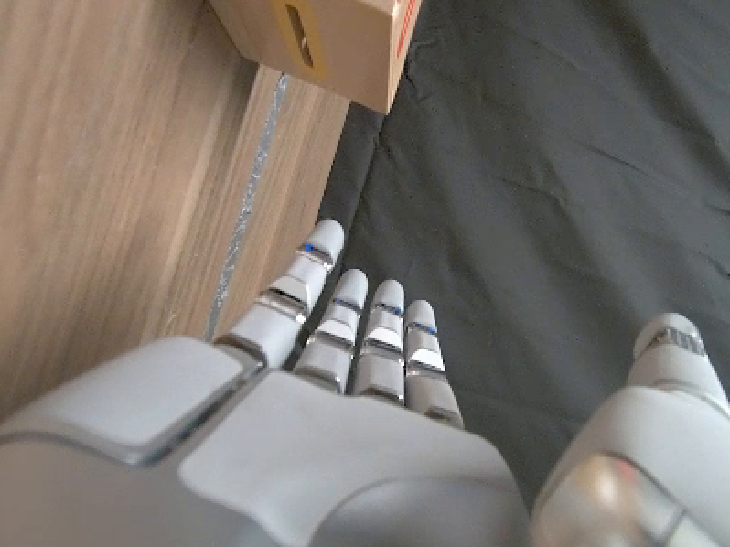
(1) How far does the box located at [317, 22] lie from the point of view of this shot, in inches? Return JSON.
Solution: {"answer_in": 7.4}
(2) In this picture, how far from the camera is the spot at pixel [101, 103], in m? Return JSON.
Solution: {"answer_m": 0.165}
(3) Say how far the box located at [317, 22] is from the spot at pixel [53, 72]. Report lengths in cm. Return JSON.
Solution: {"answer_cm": 9.7}
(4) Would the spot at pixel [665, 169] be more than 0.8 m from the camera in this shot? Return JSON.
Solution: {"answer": false}
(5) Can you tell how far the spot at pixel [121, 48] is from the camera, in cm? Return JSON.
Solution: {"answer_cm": 16.7}
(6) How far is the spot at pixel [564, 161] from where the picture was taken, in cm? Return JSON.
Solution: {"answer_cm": 59.4}
